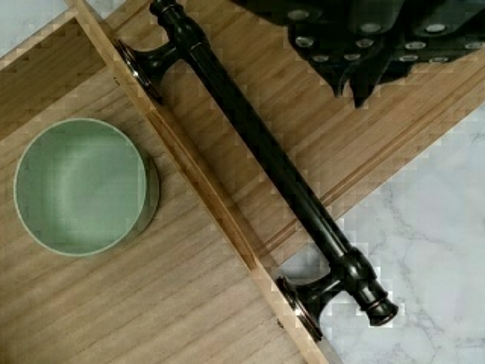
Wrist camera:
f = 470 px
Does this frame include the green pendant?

No.

From this vantage point, how far off is the long dark handle bar seen at [265, 155]? Roughly is fine. Reply in plain English. Not visible? Then just say "none".

About 36cm from the camera.

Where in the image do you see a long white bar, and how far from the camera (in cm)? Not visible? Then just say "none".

none

Grasp planning: width of the green bowl? Roughly is fine. Reply in plain English. Not visible? Then just say "none".

About 11cm.

